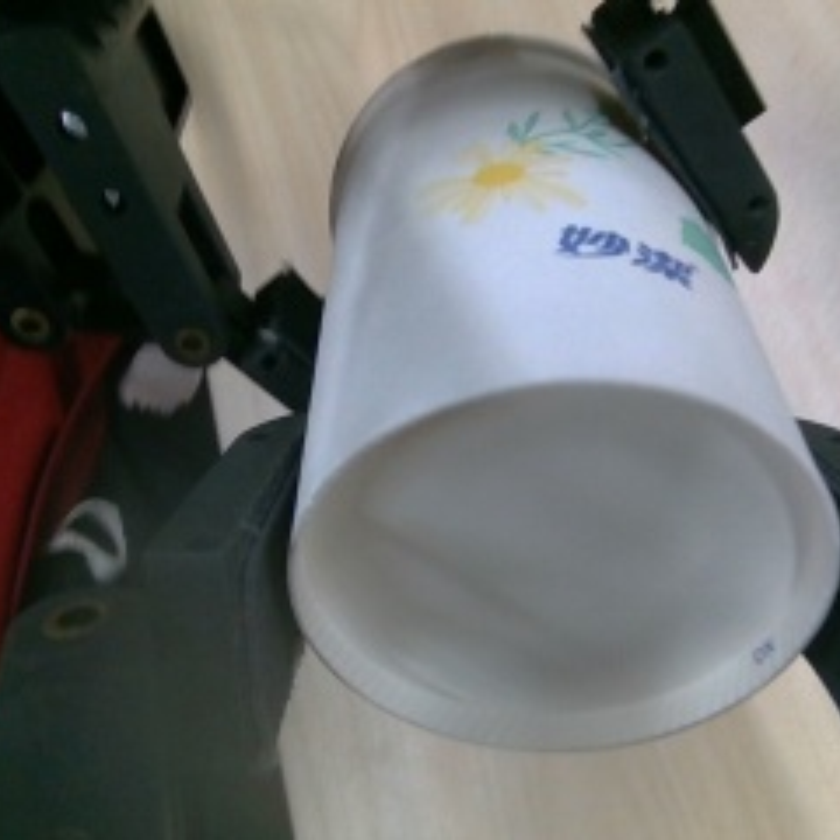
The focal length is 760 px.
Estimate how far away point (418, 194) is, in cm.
7.9
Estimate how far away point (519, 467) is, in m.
0.061
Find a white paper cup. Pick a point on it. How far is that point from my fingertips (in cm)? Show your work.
Where the fingertips would meet: at (531, 463), depth ≈ 11.2 cm
White paper cup: at (568, 540), depth ≈ 6.6 cm
Ahead = object depth - fingertip depth = 6.6 - 11.2 = -4.6 cm
Right of the fingertips ≈ 0.0 cm
Down from the fingertips ≈ 0.4 cm
Total distance = √(ahead² + right² + down²) = √((-4.6)² + 0.0² + 0.4²) = 4.6 cm
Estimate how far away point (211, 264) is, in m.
0.111
